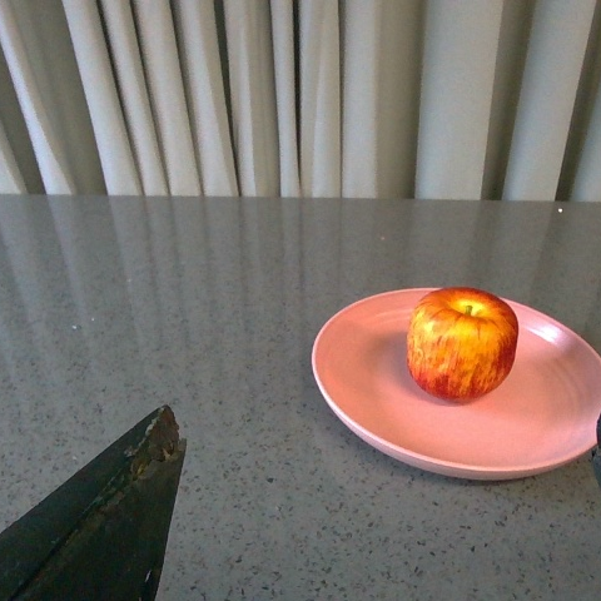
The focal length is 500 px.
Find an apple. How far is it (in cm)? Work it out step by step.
Pixel: (463, 328)
Edges: (462, 288), (462, 402)
Size in pixels = 402 − 288 = 114 px
Actual size ≈ 7.3 cm
Depth = focal length × actual size ÷ size in pixels = 500 × 7.3 ÷ 114 = 32.0 cm
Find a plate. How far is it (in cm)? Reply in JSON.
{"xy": [530, 426], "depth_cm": 30.7}
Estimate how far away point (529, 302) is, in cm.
46.2
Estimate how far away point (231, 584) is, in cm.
22.3
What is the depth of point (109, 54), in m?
0.62
